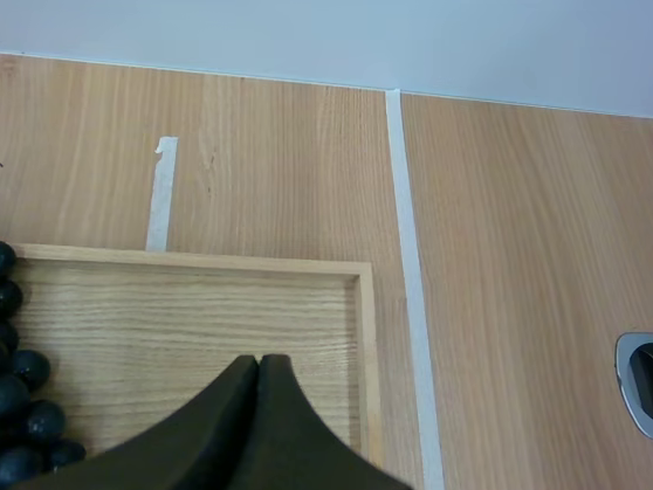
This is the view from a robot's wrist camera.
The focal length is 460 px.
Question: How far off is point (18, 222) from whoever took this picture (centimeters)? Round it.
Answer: It's roughly 27 centimeters from the lens.

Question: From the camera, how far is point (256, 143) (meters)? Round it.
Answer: 0.32 meters or so.

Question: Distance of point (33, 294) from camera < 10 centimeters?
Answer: No.

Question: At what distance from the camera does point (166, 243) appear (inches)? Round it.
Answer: About 11 inches.

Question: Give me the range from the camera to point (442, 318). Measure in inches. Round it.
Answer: That's 12 inches.

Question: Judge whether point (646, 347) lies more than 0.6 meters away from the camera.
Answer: No.

